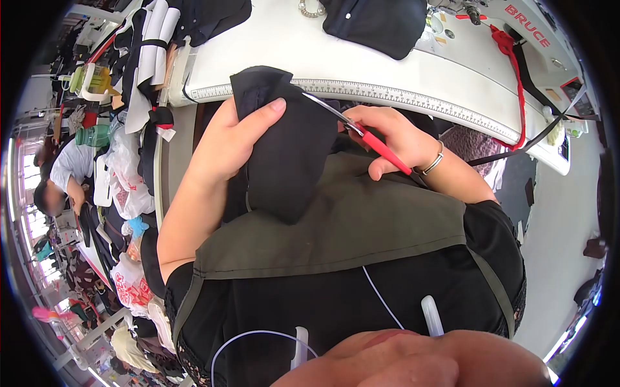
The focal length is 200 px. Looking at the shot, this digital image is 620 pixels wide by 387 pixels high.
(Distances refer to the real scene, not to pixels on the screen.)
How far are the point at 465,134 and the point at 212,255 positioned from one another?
108.2 cm

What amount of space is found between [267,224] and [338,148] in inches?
10.75

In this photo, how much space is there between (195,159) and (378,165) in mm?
188

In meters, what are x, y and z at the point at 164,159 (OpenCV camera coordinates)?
(-0.359, -0.098, 0.395)

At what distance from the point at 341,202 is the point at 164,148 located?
44.6cm

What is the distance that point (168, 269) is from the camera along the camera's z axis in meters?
0.249

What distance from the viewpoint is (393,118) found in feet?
0.666

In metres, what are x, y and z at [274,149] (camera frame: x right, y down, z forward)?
(-0.034, -0.049, 0.191)

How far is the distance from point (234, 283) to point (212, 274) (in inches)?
1.10

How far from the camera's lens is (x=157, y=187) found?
0.386 metres

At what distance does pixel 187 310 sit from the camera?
16.6 cm

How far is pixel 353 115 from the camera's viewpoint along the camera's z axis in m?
0.205

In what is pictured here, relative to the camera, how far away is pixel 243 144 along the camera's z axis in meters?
0.163

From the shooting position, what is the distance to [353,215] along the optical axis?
212mm

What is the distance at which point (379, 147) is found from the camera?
0.670ft

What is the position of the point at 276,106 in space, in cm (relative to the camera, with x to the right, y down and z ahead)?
(-2.8, -8.2, 16.1)

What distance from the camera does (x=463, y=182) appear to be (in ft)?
0.762
